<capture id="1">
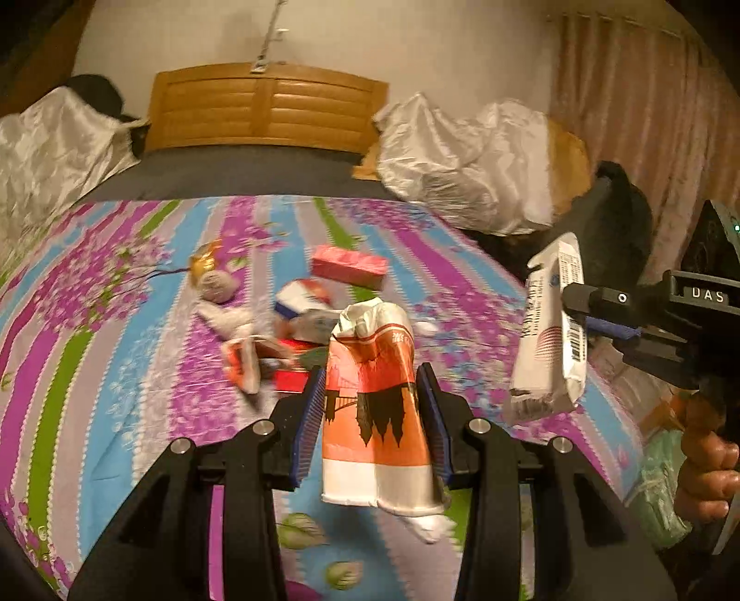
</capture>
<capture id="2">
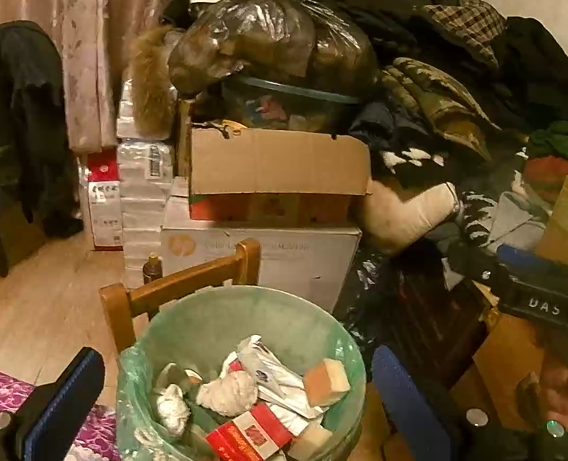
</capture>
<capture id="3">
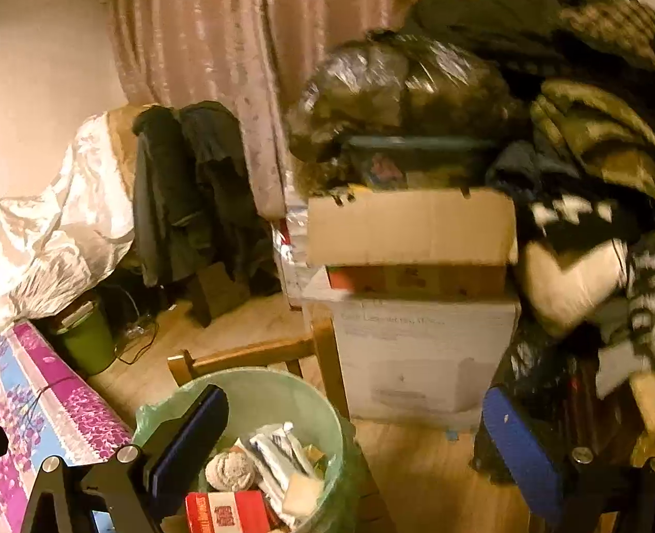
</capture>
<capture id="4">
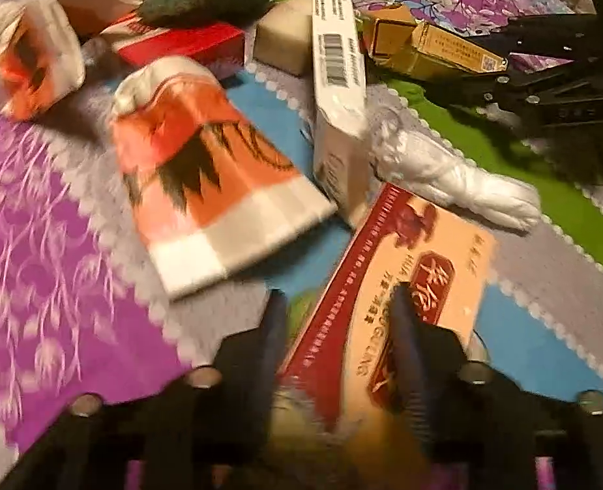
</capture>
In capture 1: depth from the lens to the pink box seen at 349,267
483 mm.
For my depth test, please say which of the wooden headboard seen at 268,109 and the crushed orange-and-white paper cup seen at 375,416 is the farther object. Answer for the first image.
The wooden headboard.
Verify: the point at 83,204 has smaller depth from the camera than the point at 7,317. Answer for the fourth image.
No.
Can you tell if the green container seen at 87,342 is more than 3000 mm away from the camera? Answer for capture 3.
No.
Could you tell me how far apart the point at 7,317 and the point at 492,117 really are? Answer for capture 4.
260 mm.
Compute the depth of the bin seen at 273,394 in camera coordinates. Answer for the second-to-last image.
371 mm.
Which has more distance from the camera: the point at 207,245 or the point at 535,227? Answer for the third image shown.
The point at 207,245.
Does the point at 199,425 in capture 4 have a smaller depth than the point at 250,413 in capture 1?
Yes.
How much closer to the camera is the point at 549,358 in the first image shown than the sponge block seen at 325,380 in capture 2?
190 mm.
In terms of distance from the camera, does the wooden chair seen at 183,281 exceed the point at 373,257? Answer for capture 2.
No.
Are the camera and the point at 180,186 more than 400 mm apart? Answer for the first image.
Yes.
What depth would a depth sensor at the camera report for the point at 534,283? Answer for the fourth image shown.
161 mm.
